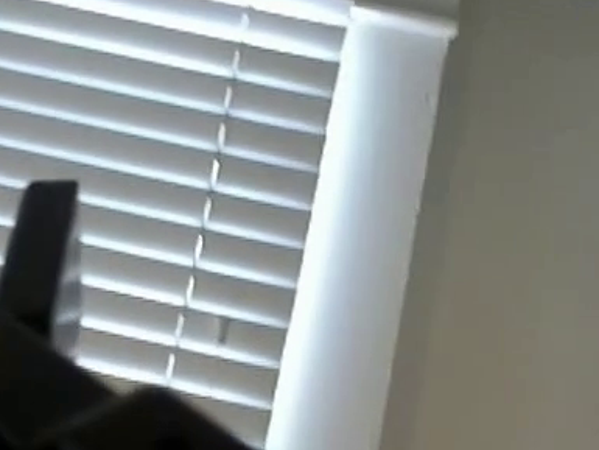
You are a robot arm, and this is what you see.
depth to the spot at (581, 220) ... 118.4 centimeters
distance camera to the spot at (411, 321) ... 114.3 centimeters
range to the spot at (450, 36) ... 112.2 centimeters
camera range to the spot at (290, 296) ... 110.4 centimeters
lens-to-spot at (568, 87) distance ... 118.9 centimeters
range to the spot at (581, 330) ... 117.8 centimeters
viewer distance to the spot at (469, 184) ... 116.4 centimeters
